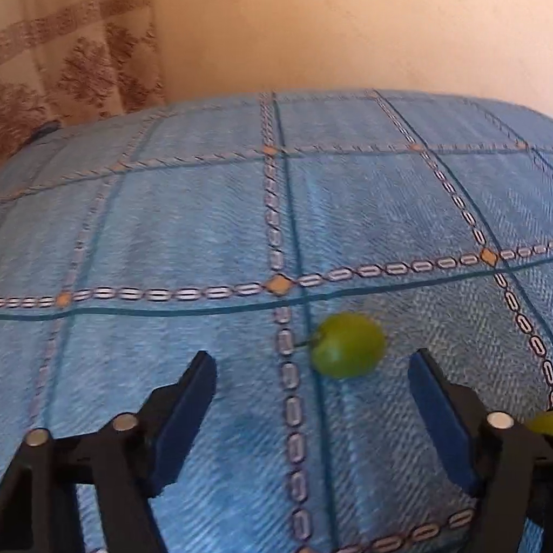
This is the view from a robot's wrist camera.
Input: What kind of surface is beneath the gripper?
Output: It is a surface covered in blue, denim-look fabric with a chain-like grid pattern.
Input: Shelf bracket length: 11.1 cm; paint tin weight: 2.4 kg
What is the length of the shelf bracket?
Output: 11.1 cm
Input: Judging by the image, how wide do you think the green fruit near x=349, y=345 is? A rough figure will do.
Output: 32 mm
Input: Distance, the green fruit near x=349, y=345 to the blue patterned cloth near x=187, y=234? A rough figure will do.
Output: 119 mm
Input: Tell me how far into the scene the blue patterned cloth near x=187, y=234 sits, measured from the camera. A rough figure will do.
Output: 187 mm
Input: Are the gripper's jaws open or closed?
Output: The jaws are open.
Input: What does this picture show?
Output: A gripper's two dark fingers reach toward a small round green fruit on a blue cloth with a chain-like grid pattern, with a plain wall and a patterned curtain-like cloth behind.
